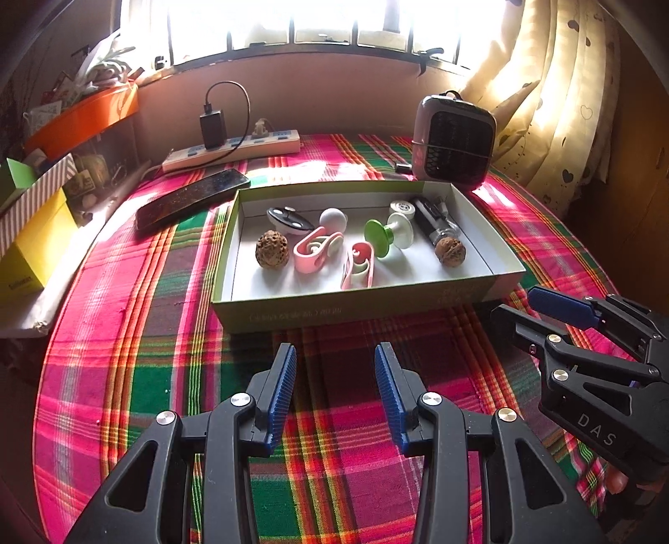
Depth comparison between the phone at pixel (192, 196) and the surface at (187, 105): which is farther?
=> the surface at (187, 105)
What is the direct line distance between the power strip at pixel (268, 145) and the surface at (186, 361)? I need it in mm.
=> about 365mm
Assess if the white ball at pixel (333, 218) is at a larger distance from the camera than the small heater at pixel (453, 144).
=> no
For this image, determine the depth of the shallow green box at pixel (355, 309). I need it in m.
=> about 0.166m
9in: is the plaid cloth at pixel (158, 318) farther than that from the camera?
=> no
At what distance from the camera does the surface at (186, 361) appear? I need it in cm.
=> about 15.3cm
